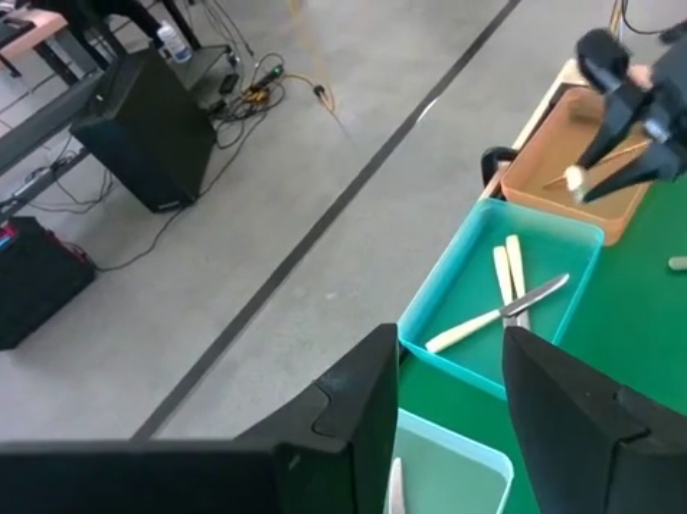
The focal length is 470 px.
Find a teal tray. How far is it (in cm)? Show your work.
Position in the image: (457, 474)
Edges: (403, 462), (511, 479)
Size in the image = sqrt((511 - 403)^2 + (479 - 462)^2) = 109 px
Physical size ≈ 12.8 cm
Depth = focal length * physical size / size in the image = 470 * 12.8 / 109 = 55.2 cm
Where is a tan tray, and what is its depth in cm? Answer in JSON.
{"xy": [566, 131], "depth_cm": 80.0}
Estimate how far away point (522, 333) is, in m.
0.10
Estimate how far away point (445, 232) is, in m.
1.88
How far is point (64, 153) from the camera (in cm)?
251.3
